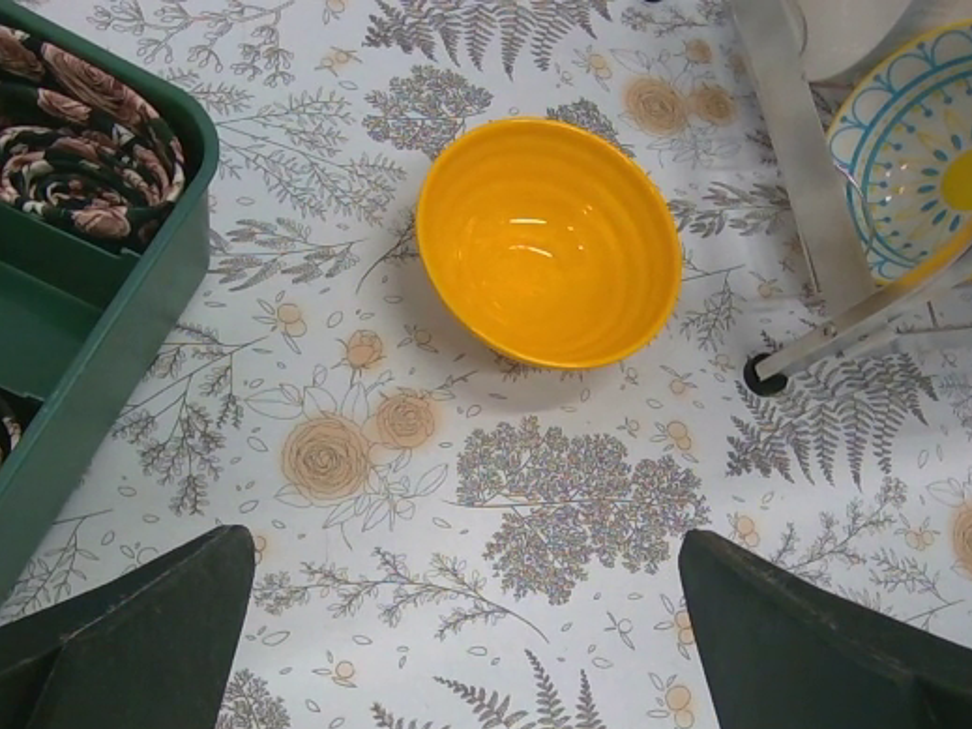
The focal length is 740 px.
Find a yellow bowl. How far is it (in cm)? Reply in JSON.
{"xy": [547, 235], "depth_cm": 37.2}
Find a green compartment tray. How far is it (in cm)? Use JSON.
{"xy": [51, 317], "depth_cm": 31.4}
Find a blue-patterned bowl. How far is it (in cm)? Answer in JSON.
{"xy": [926, 135], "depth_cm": 38.1}
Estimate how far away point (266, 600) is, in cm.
31.0
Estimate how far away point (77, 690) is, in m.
0.085
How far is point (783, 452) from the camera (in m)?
0.393
